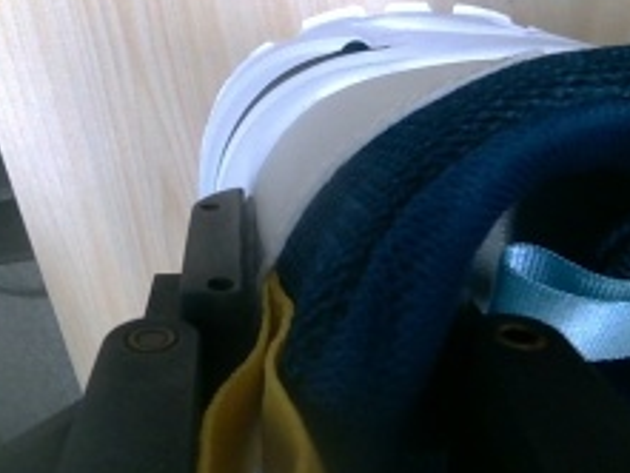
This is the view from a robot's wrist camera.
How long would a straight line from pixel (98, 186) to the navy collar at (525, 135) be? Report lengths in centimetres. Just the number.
22.4
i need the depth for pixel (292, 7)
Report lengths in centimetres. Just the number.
24.2
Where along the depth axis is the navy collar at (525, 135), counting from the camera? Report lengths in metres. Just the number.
0.080
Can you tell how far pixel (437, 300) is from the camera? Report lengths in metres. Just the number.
0.076
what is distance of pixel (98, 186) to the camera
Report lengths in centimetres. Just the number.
26.7
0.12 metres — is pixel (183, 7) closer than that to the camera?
no
